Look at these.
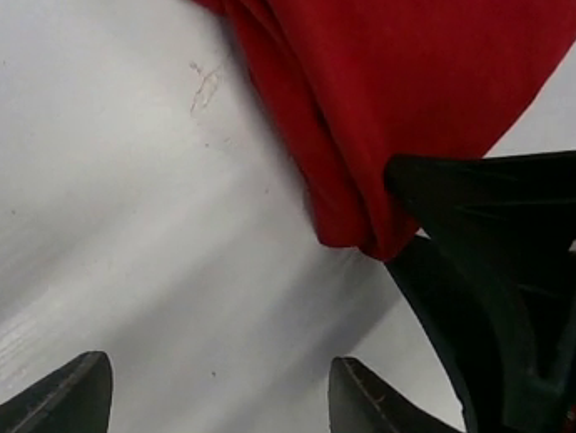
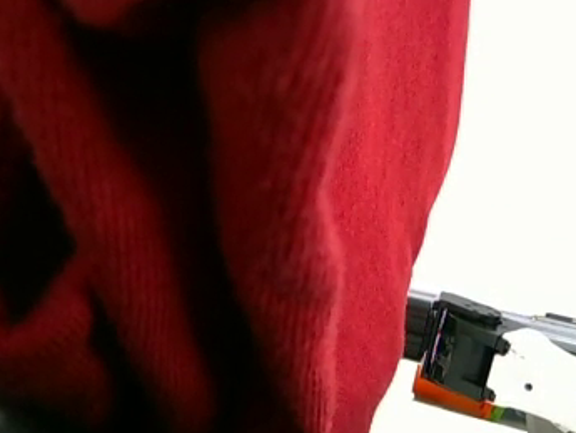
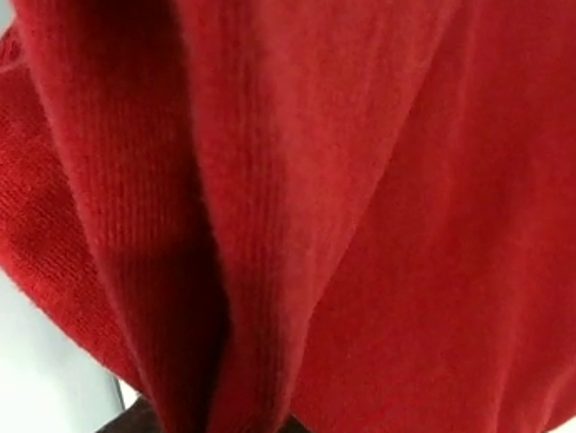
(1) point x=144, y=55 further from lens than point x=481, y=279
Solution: nope
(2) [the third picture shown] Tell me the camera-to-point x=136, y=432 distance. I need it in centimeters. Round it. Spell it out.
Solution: nine centimetres
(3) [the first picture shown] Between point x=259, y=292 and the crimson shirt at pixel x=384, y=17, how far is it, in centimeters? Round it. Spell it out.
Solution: eleven centimetres
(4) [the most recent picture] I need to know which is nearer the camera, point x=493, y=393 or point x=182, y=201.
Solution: point x=182, y=201
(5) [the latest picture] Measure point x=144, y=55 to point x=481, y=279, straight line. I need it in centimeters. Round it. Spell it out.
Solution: sixteen centimetres
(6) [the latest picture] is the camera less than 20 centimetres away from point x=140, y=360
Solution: yep
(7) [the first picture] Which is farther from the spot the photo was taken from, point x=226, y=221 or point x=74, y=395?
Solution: point x=226, y=221
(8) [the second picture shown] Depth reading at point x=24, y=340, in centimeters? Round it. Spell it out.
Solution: eight centimetres
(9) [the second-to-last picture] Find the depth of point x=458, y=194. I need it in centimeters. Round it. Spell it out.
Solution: ninety-one centimetres
